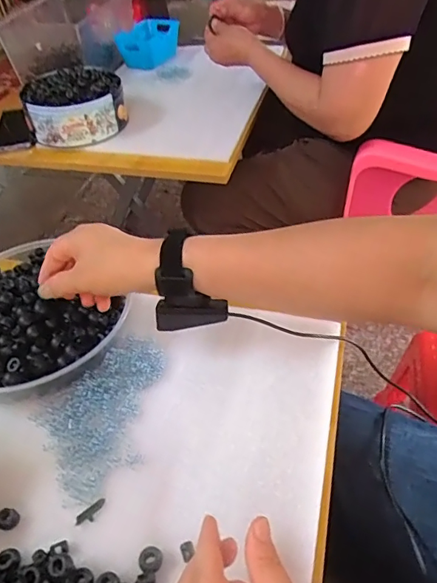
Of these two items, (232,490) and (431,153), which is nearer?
(232,490)

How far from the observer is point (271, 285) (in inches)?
15.68

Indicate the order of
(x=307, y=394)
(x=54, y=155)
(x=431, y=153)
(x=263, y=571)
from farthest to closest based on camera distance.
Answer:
(x=54, y=155) → (x=431, y=153) → (x=307, y=394) → (x=263, y=571)

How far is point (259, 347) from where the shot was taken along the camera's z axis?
0.487m

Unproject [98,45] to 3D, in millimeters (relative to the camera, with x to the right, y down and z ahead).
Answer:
(-267, -544, 1033)

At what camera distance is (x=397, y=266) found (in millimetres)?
345

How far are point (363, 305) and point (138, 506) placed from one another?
0.246 m

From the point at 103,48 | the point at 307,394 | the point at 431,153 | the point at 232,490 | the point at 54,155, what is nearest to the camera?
the point at 232,490

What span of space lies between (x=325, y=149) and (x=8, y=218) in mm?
1138

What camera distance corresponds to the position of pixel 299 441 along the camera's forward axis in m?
0.420

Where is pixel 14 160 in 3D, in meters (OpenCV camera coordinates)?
(-0.369, -0.236, 0.842)

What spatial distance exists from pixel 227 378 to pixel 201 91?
746mm

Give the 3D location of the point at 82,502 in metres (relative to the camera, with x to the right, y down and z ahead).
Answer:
(-0.113, 0.176, 0.389)

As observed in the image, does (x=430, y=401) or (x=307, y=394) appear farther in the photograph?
(x=430, y=401)

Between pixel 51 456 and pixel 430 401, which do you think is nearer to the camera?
pixel 51 456

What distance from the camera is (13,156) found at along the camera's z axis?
0.840 m

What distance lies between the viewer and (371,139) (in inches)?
29.98

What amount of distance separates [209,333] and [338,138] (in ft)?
1.431

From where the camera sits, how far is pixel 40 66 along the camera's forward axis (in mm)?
1009

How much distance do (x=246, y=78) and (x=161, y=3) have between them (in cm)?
169.5

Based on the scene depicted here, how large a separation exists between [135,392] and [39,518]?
13.3 centimetres

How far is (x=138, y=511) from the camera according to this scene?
38.1 centimetres

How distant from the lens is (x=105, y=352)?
48.9 cm
